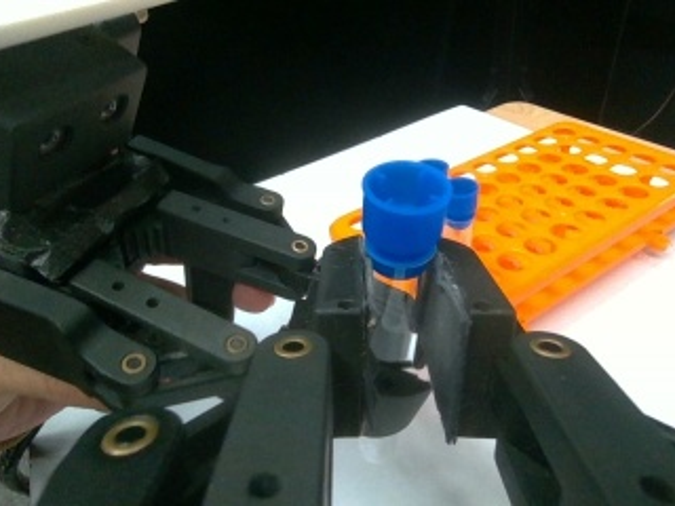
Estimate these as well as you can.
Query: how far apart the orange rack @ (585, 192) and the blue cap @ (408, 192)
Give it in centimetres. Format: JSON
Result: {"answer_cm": 28.3}
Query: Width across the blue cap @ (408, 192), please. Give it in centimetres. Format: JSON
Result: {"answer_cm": 1.3}
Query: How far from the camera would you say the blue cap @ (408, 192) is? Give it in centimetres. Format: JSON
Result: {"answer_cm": 7.5}
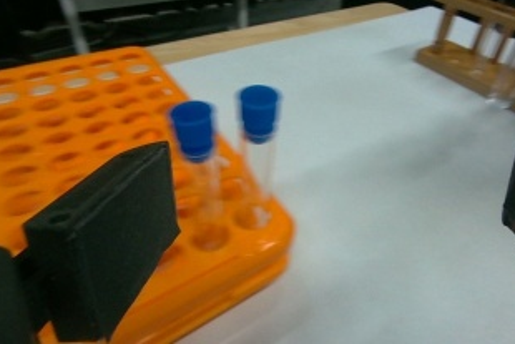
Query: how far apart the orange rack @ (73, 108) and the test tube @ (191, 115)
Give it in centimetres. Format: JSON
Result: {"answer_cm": 15.9}
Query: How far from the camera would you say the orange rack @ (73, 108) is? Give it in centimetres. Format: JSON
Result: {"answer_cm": 23.9}
